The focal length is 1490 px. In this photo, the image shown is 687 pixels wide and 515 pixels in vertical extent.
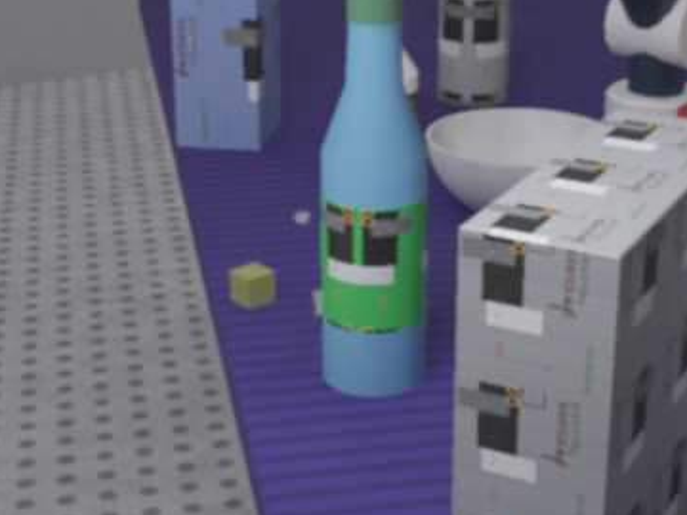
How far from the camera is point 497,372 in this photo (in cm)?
57.6

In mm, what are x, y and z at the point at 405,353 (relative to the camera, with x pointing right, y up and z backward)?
(36, -55, -857)

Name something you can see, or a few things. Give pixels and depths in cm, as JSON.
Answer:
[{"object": "block", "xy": [252, 285], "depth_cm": 97.1}, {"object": "box", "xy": [226, 41], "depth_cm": 124.4}, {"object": "bottle", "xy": [374, 210], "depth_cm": 81.8}, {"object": "can", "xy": [474, 39], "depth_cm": 135.8}]

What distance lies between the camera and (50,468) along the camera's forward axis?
7.521 ft

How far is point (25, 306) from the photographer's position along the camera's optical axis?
2847 mm

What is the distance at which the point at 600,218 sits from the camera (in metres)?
0.57

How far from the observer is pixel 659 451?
0.63 m

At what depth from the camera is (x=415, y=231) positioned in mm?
833

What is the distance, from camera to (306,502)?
757 mm

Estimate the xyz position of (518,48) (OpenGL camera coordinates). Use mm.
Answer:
(189, 226, -1602)

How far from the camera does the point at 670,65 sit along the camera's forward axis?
4.233 ft
